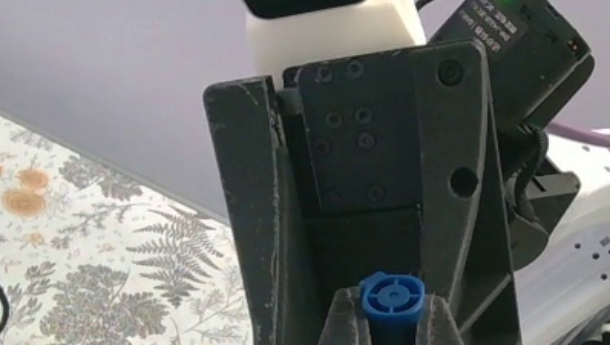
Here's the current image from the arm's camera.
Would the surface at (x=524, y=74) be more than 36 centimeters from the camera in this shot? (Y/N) N
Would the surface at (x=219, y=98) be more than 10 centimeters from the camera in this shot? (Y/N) Y
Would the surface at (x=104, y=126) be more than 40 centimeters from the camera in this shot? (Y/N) Y
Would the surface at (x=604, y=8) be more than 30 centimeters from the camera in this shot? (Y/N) Y
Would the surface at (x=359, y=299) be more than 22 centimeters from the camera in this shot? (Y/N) N
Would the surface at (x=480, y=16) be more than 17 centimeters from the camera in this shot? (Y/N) Y
